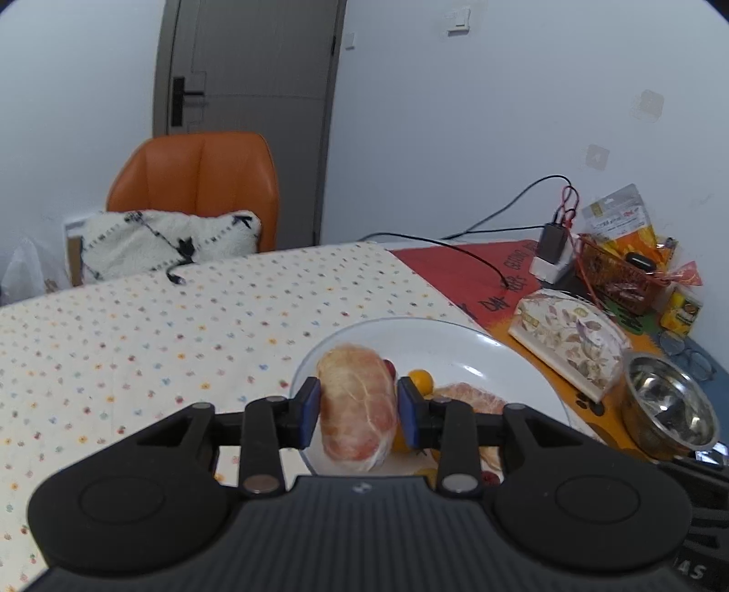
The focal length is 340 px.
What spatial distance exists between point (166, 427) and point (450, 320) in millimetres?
334

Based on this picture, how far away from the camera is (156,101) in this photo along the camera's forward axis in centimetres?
107.3

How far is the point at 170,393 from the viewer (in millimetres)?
236

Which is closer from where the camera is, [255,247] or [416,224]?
[255,247]

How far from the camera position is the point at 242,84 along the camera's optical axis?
124.0cm

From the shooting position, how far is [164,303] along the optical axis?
0.34 metres

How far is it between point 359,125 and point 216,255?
1007 mm

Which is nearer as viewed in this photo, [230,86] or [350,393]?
[350,393]

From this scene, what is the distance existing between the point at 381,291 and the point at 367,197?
1089 millimetres

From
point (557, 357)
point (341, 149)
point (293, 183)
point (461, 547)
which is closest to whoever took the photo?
point (461, 547)

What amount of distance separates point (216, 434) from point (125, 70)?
1646 mm

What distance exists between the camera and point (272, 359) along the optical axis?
292mm

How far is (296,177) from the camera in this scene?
1639mm

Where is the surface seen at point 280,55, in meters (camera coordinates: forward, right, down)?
(1.244, -0.379, -1.170)

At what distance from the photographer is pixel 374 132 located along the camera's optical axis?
1.27 meters

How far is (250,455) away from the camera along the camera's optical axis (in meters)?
0.07

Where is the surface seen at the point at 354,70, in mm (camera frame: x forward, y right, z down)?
(1291, -29, -1076)

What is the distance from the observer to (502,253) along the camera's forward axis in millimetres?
617

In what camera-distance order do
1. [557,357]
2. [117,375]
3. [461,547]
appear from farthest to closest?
[557,357]
[117,375]
[461,547]

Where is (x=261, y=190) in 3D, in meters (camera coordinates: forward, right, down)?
(0.733, -0.232, -0.265)

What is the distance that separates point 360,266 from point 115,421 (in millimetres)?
363

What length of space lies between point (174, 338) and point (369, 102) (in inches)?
52.32

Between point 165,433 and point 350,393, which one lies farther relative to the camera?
point 350,393
